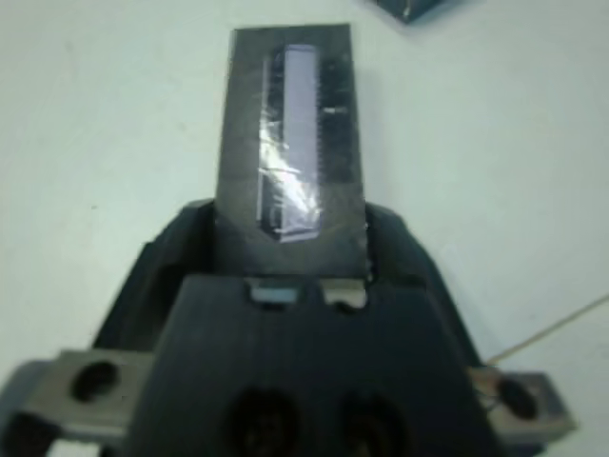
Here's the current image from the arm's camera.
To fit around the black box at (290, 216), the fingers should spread 4.8 centimeters.
